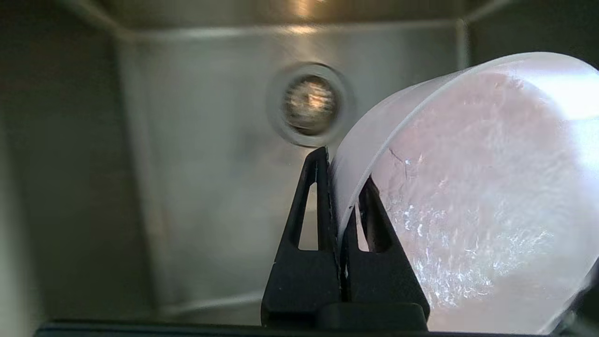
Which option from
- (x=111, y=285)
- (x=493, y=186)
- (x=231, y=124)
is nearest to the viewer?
(x=493, y=186)

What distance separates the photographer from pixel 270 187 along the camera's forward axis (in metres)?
0.425

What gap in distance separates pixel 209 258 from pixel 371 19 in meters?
0.388

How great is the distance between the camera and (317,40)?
0.412 metres

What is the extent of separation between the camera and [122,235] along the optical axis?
35.1 cm

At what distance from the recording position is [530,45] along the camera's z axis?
33.9cm

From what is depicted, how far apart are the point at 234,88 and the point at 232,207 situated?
6.24 inches

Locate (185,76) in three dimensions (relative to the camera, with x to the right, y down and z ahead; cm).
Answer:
(-14.6, -11.8, 39.0)

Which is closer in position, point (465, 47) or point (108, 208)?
point (108, 208)

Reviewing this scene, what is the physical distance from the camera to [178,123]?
39.5 centimetres

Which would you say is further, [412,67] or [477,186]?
[412,67]

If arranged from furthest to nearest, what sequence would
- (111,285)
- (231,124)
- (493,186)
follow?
1. (231,124)
2. (111,285)
3. (493,186)

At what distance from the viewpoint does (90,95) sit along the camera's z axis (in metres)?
0.312

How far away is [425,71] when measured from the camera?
1.472 ft

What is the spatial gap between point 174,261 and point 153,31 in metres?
0.293

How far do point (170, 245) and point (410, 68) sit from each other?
419 millimetres

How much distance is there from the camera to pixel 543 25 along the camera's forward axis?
0.322 m

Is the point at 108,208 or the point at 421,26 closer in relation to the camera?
the point at 108,208

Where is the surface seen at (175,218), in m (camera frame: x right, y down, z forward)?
(-0.166, 0.066, 0.405)

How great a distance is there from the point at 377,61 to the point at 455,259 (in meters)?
0.341

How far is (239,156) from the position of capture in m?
0.413

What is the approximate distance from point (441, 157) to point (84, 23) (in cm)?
35.1

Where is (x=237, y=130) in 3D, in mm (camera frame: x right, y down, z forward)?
(-83, -52, 409)
